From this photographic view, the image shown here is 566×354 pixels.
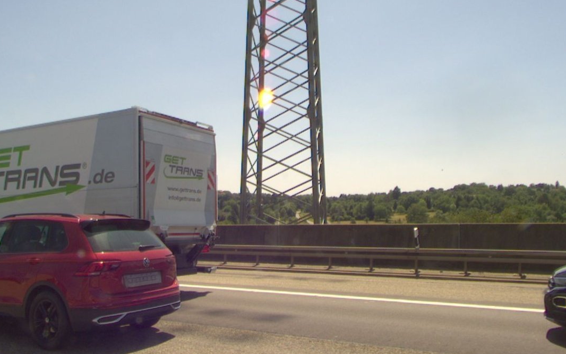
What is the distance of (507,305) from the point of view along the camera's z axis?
32.8ft

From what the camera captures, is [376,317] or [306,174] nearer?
[376,317]

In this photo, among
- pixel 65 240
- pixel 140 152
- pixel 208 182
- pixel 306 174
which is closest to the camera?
pixel 65 240

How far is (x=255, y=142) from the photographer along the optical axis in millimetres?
43811

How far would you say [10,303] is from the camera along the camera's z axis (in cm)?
631

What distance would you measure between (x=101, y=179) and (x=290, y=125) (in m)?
33.7

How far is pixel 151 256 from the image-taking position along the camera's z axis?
655cm

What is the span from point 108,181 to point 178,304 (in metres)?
4.23

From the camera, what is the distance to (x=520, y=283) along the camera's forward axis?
13235 millimetres

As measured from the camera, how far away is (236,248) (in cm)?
1770

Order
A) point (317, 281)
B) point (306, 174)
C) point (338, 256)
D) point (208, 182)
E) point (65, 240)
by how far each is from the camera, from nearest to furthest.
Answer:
point (65, 240) < point (208, 182) < point (317, 281) < point (338, 256) < point (306, 174)

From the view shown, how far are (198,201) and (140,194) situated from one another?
1.82 metres

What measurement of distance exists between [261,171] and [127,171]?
3343 centimetres

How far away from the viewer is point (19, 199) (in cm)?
1166

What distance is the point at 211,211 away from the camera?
11711mm

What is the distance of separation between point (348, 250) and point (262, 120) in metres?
34.7

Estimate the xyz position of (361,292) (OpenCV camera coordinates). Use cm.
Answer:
(176, 249, 1174)

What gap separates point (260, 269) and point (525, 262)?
752 cm

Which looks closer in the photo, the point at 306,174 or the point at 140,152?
the point at 140,152

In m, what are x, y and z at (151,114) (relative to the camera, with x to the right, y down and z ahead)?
(-2.67, -1.23, 10.51)

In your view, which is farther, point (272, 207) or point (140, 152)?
point (272, 207)

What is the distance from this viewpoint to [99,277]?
19.3 feet

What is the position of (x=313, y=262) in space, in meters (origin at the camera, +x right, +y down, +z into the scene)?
(1.02, 2.77, 17.62)
